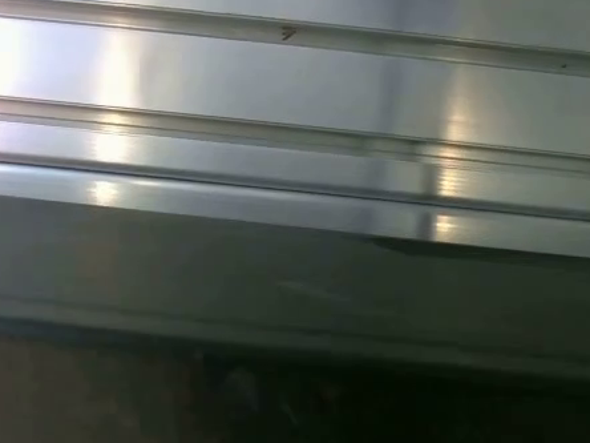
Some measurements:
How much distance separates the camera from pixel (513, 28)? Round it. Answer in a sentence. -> The distance from the camera to pixel (513, 28) comes out to 9 inches.
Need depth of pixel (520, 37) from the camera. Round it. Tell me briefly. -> The range from the camera to pixel (520, 37) is 9 inches.
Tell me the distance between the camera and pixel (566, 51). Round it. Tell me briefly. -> The range from the camera to pixel (566, 51) is 9 inches.
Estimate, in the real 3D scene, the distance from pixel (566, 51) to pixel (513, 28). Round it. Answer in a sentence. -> The actual distance between pixel (566, 51) and pixel (513, 28) is close to 1 inch.
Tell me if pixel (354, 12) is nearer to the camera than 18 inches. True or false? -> true
